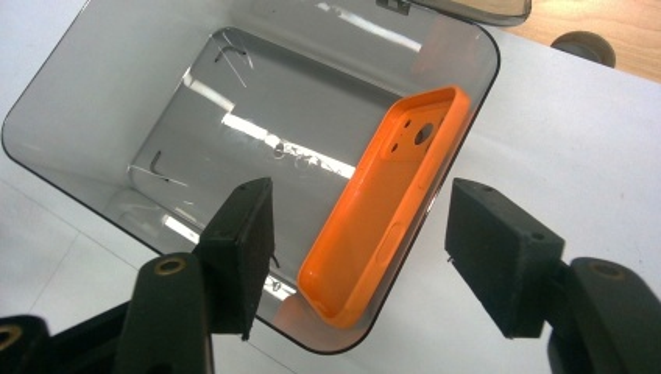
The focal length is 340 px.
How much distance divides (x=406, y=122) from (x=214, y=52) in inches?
7.06

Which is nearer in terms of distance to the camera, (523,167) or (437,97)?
(437,97)

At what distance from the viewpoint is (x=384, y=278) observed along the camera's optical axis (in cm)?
17.1

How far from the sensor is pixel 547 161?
241 millimetres

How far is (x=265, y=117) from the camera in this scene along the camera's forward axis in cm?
27.6

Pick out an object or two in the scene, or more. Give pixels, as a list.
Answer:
- clear grey box (158, 117)
- orange phone case (390, 211)

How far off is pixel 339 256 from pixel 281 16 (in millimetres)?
211

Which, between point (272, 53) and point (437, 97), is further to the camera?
point (272, 53)

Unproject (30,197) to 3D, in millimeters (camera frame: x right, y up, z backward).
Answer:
(-261, -10, -293)

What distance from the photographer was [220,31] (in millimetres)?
300

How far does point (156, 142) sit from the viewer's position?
0.937 ft

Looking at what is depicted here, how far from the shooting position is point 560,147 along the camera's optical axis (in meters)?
0.241

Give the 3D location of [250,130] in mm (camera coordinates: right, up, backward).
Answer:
(-65, 46, -276)

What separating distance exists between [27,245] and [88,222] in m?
0.057

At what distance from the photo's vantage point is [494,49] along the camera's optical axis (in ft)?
0.519

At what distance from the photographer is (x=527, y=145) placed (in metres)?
0.245

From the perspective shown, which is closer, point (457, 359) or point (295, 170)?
point (457, 359)

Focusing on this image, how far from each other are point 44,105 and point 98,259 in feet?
0.426
